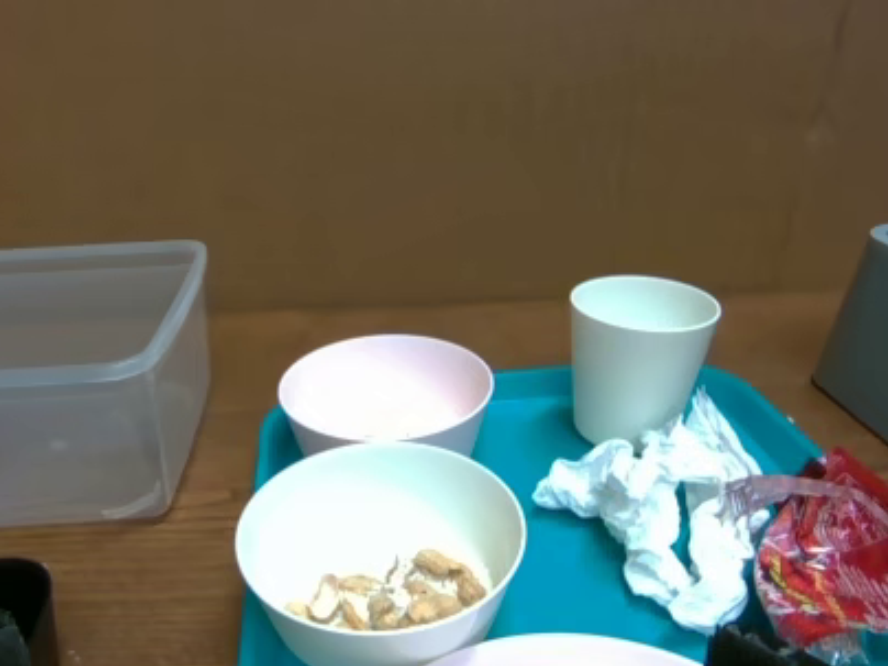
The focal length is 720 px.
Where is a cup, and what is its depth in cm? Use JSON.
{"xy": [651, 306], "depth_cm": 40.2}
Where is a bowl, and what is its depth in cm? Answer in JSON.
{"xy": [376, 502], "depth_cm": 33.1}
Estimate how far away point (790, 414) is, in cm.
44.2
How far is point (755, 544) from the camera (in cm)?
30.2
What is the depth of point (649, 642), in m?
0.289
